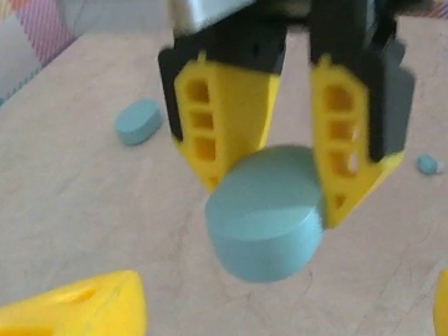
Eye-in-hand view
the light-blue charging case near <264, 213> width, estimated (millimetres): 40
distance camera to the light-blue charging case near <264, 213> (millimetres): 168
